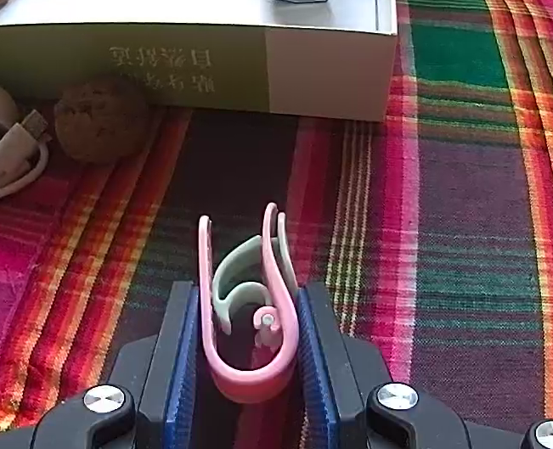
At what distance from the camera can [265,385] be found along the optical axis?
10.4 cm

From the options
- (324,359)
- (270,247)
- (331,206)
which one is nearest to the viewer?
(324,359)

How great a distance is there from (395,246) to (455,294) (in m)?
0.022

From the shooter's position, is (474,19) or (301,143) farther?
(474,19)

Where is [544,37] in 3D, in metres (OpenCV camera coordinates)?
(0.116, -0.076, 0.192)

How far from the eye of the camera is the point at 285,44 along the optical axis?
0.469 ft

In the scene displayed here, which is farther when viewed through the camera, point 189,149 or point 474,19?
point 474,19

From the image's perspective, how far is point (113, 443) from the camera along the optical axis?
0.244 feet

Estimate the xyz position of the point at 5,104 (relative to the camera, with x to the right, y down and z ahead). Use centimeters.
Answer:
(-9.2, -3.9, 15.7)

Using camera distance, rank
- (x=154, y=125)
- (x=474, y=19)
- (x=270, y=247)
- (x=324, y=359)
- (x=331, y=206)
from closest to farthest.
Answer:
(x=324, y=359)
(x=270, y=247)
(x=331, y=206)
(x=154, y=125)
(x=474, y=19)

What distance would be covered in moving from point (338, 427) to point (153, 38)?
12.0 centimetres

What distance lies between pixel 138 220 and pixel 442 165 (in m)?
0.094

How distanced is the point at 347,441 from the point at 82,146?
11.5 centimetres

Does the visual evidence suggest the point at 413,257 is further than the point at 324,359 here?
Yes

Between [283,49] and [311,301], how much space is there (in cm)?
7.5

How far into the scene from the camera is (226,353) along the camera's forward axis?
0.120m

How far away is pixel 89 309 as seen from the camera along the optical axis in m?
0.134

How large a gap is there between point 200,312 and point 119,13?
15.4 centimetres

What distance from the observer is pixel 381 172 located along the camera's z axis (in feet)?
0.513

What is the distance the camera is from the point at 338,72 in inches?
5.89

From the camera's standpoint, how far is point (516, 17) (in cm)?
19.9

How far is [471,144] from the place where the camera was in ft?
0.528

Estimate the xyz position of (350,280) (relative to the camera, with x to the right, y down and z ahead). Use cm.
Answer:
(2.0, 1.5, 13.7)
